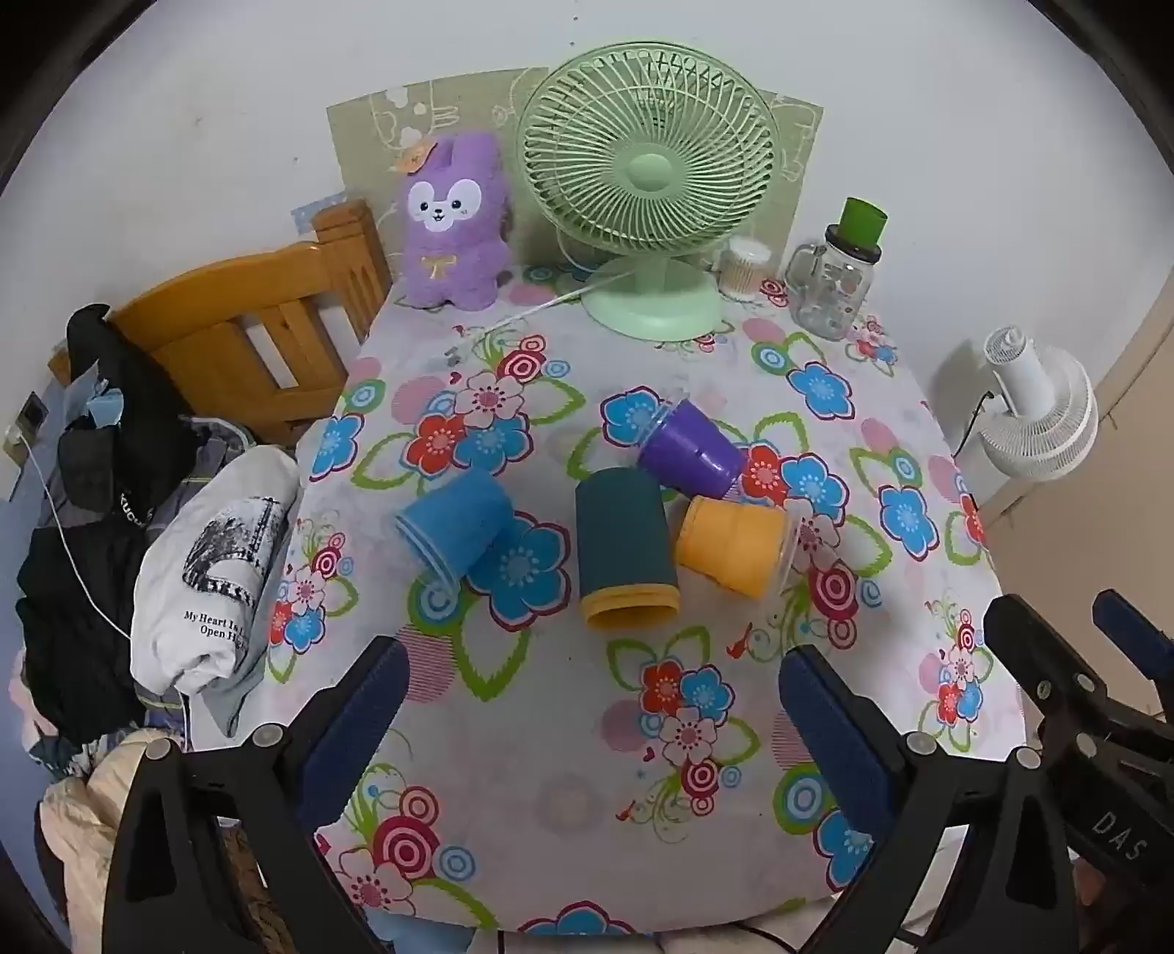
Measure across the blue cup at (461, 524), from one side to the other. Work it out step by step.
True size ≈ 5.8 cm
Edges: (431, 491), (485, 550)
Size in pixels = √((485 − 431)² + (550 − 491)²) = 80 px
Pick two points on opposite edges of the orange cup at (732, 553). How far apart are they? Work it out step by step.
True size ≈ 6.1 cm
Edges: (721, 585), (751, 504)
Size in pixels = √((751 − 721)² + (585 − 504)²) = 86 px
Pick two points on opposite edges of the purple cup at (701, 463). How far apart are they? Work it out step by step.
True size ≈ 7.8 cm
Edges: (650, 421), (730, 487)
Size in pixels = √((730 − 650)² + (487 − 421)²) = 104 px
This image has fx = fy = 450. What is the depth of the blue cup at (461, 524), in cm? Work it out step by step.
Depth = focal length × true size / size in pixels = 450 × 5.8 / 80 = 32.6 cm
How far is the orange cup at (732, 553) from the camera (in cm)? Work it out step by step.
Depth = focal length × true size / size in pixels = 450 × 6.1 / 86 = 31.9 cm
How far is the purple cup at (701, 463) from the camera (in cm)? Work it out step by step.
Depth = focal length × true size / size in pixels = 450 × 7.8 / 104 = 33.8 cm
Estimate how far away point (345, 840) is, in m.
0.23
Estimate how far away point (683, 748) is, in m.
0.28
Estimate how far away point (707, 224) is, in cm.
32.0
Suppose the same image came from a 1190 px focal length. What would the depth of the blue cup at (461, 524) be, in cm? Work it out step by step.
Depth = focal length × true size / size in pixels = 1190 × 5.8 / 80 = 86.3 cm
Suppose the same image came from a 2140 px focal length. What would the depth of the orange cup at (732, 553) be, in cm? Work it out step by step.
Depth = focal length × true size / size in pixels = 2140 × 6.1 / 86 = 151.8 cm
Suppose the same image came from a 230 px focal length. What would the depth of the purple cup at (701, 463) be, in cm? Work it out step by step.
Depth = focal length × true size / size in pixels = 230 × 7.8 / 104 = 17.2 cm
